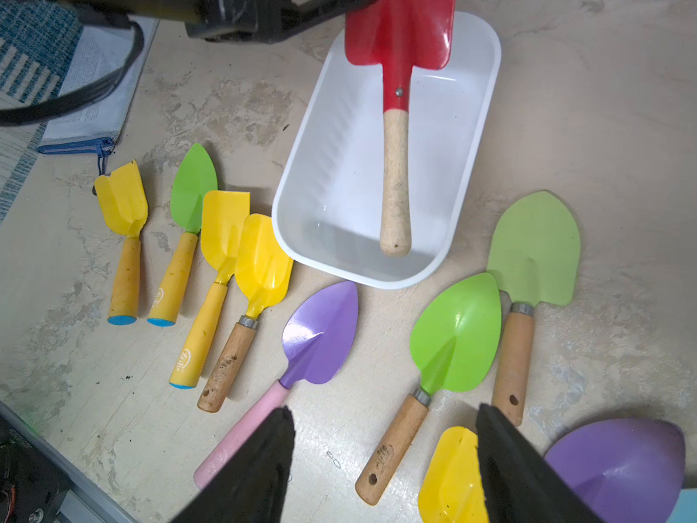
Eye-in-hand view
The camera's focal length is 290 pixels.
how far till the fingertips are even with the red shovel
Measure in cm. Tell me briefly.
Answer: It's 17.8cm.
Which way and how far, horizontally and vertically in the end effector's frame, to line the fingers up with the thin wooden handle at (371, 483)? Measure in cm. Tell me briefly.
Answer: You'd move 1.0cm to the left and 16.5cm down.
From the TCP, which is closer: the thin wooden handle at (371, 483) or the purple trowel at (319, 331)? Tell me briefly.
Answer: My pick is the thin wooden handle.
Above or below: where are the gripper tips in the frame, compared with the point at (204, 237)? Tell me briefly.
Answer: In the frame, the gripper tips are below the point at (204, 237).
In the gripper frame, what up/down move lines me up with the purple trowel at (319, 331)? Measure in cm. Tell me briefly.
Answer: Shift 10.8cm down.
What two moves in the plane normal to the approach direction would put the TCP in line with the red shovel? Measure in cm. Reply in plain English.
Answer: 0.8cm to the right and 12.6cm up in the end effector's frame.
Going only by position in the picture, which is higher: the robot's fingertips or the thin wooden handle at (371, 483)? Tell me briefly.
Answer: The robot's fingertips are higher in the picture.
